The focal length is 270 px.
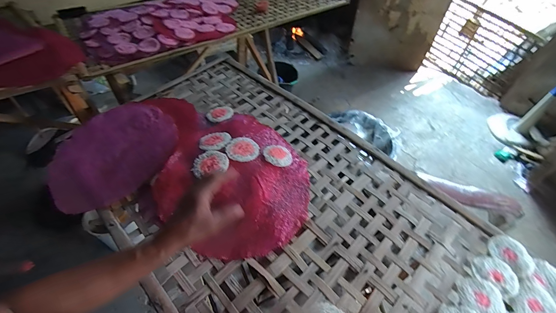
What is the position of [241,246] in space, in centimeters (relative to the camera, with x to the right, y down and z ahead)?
(-7.2, 17.9, 53.5)

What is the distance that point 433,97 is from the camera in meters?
2.201

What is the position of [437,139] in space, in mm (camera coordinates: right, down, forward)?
(1119, -118, 1896)

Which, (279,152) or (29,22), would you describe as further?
(29,22)

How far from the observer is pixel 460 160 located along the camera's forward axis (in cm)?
176.2

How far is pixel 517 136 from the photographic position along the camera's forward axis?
73.08 inches

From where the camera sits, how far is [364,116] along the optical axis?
1.746 meters

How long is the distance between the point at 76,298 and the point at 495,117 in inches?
99.71

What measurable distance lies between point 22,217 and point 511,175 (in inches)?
114.20

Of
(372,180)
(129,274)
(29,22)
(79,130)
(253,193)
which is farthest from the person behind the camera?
(29,22)

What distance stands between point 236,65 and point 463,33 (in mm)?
2198

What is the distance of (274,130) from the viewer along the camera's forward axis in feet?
2.439

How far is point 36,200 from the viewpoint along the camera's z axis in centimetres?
149.4

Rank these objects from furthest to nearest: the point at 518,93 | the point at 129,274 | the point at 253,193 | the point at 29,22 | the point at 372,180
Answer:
the point at 518,93 > the point at 29,22 > the point at 372,180 > the point at 253,193 > the point at 129,274

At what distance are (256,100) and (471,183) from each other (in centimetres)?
153.3

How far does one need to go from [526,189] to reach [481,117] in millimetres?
651

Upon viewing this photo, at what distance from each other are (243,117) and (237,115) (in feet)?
0.078

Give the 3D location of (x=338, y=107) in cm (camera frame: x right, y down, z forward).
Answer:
(48.9, -40.1, 220.3)

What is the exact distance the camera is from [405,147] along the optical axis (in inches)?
73.33

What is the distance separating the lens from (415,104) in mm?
2137

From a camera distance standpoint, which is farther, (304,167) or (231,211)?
(304,167)

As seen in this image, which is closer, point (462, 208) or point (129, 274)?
point (129, 274)

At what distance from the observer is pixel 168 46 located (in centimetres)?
100.4
